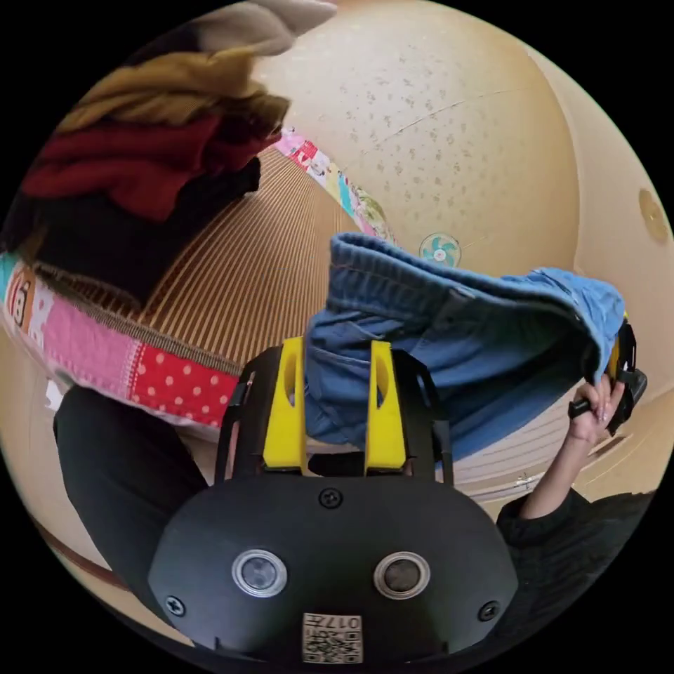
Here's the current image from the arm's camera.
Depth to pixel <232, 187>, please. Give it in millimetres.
271
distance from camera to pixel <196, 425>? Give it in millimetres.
204
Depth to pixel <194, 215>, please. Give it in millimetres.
214
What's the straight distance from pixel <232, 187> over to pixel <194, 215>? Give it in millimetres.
116
